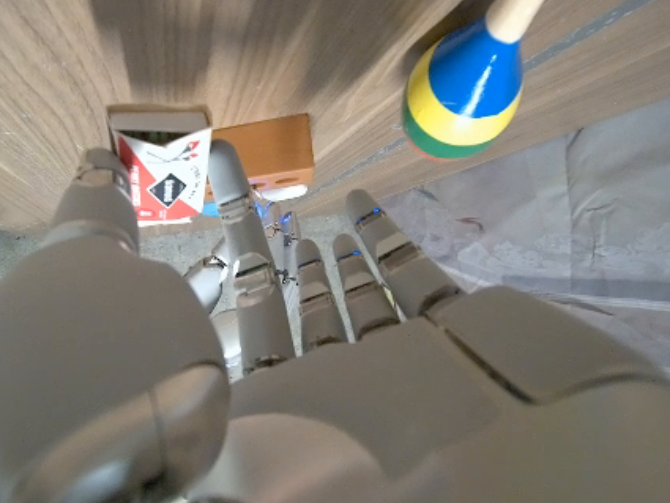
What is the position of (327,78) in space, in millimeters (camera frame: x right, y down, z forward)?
(-7, -96, 216)

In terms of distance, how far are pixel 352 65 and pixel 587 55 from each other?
6.69 inches

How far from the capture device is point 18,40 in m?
0.122

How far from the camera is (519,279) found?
1.940 ft

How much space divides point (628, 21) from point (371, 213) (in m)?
0.202

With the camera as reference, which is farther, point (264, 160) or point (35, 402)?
point (264, 160)

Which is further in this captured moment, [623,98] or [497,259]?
[497,259]

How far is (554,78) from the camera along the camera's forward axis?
0.302 m

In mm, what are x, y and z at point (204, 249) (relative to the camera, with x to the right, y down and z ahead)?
(-347, -4, 877)

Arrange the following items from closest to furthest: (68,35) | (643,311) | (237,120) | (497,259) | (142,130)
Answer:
(142,130) < (68,35) < (237,120) < (643,311) < (497,259)

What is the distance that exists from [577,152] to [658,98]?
0.291 ft

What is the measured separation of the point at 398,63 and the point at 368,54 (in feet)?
0.088

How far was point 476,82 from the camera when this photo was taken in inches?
6.88

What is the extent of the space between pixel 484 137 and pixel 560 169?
15.49 inches

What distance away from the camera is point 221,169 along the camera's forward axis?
0.138 m

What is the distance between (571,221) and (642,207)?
7.1 centimetres

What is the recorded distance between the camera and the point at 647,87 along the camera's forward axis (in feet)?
1.247

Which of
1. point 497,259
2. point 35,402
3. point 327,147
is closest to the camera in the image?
point 35,402

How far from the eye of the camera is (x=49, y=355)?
42 mm

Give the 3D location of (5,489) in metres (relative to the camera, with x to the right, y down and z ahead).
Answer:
(-0.038, 0.026, 0.034)

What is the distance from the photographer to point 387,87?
249 mm

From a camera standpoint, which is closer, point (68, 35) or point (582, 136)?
point (68, 35)

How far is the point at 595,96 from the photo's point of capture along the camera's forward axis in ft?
1.238
